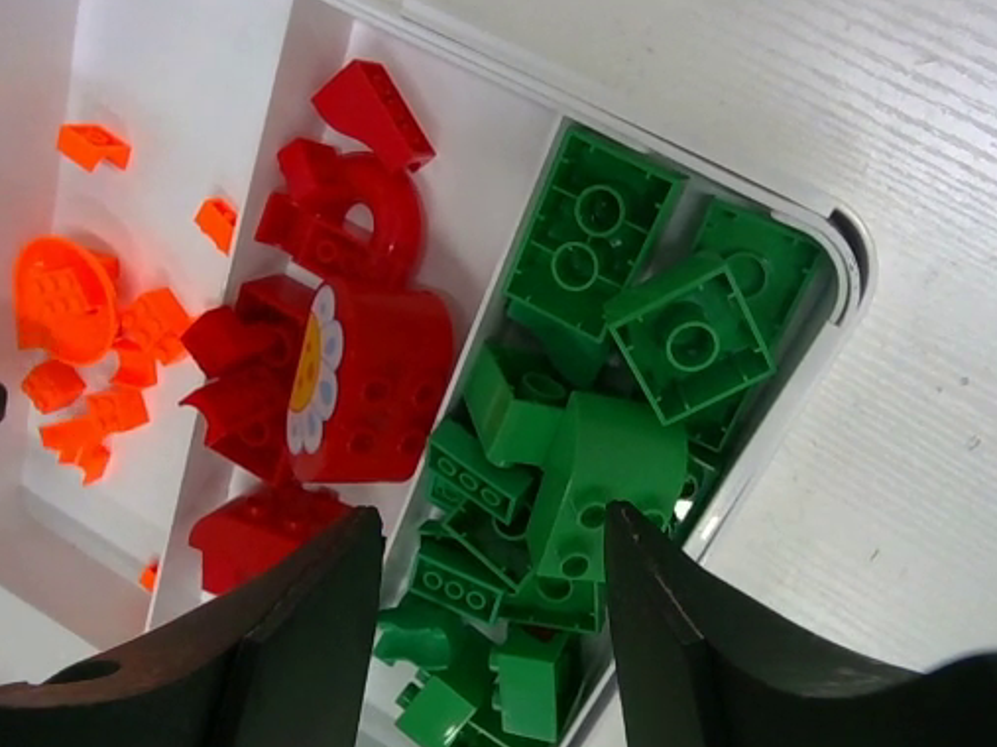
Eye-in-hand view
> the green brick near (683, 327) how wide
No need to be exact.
3 cm.
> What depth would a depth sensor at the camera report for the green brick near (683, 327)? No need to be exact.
19 cm.
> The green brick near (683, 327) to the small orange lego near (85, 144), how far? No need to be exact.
21 cm.
